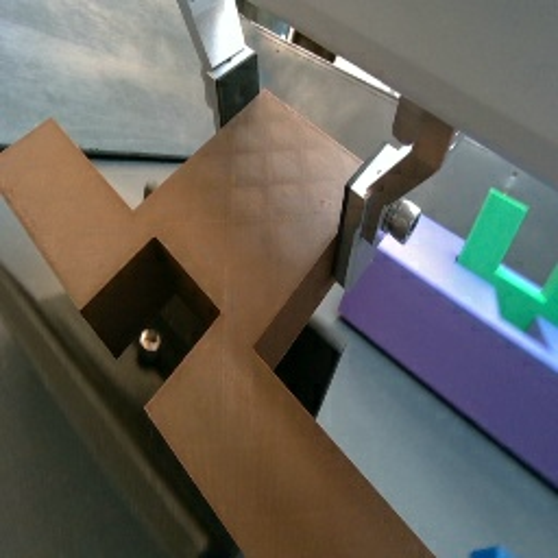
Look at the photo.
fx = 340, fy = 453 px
The spot at pixel (532, 323) appears at a camera distance of 11.0 inches.
Looking at the spot at pixel (83, 219) and the spot at pixel (417, 524), what sits nearer the lens is the spot at pixel (83, 219).
Of the spot at pixel (208, 127) and the spot at pixel (506, 528), the camera is farther from the spot at pixel (208, 127).
From the viewpoint of this photo, the spot at pixel (417, 386) is 9.5 inches away.
distance from the spot at pixel (417, 524) to the spot at pixel (208, 127) is roughly 15.8 inches
From the spot at pixel (532, 323) to the spot at pixel (46, 83) it is 17.0 inches.
In this image, the depth of the spot at pixel (46, 83) is roughly 11.0 inches.
The Euclidean distance from the spot at pixel (83, 219) to the spot at pixel (506, 528) measures 8.9 inches.
